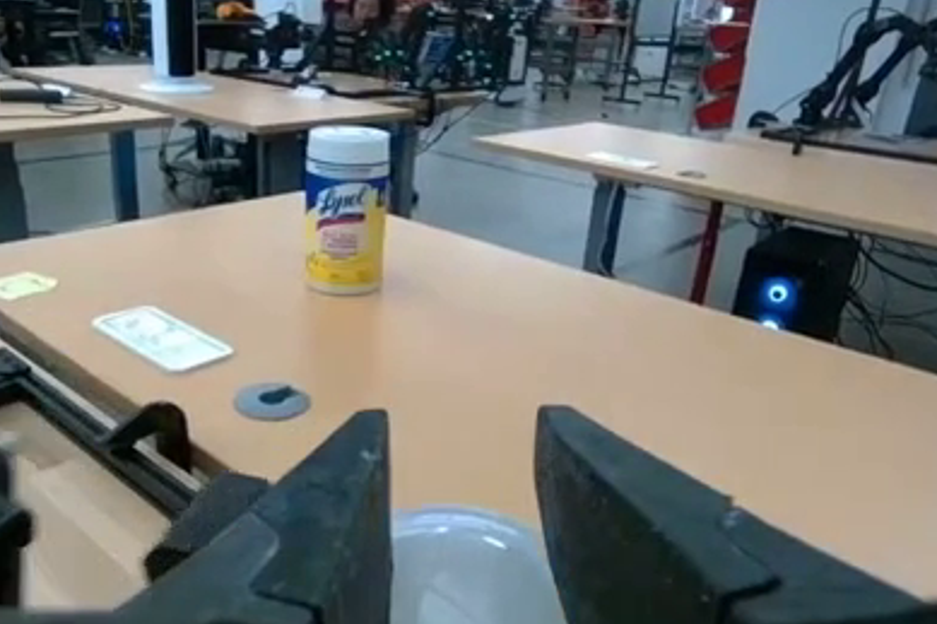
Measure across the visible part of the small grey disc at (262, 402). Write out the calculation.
Real span ~ 7.0 cm
Edge pixels: (234, 402), (309, 402)
Span in pixels = 309 - 234 = 75 px
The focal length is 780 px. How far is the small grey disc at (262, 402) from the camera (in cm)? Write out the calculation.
Distance from the camera = focal length * real span / span in pixels = 780 * 7.0 / 75 = 72.8 cm
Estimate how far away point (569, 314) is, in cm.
97.4
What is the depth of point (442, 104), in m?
3.112
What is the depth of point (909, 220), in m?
1.612
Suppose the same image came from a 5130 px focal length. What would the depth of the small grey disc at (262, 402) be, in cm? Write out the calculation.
Distance from the camera = focal length * real span / span in pixels = 5130 * 7.0 / 75 = 478.8 cm
